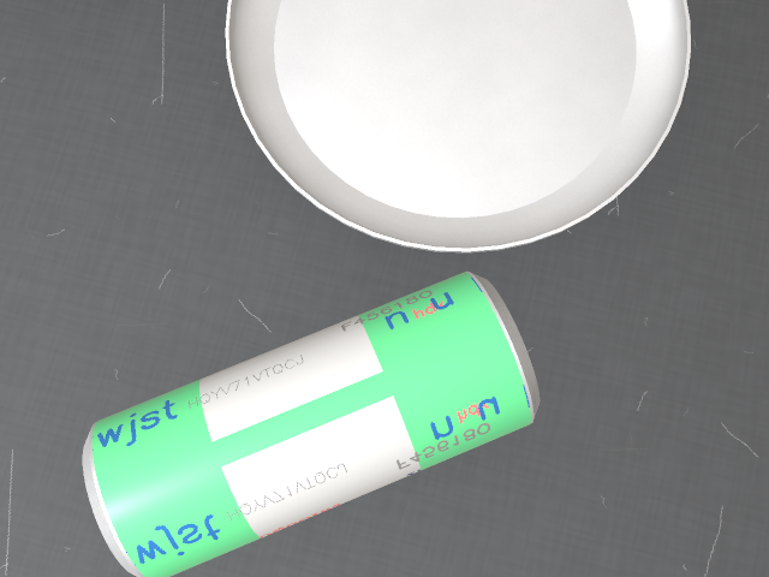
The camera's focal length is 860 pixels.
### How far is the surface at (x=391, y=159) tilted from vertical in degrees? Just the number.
90

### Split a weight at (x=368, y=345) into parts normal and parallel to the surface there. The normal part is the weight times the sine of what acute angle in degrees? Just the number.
60

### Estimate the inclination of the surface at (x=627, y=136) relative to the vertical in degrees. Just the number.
68

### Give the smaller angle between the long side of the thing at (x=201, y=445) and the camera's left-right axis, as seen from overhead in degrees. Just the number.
22

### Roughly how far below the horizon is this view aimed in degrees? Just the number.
78

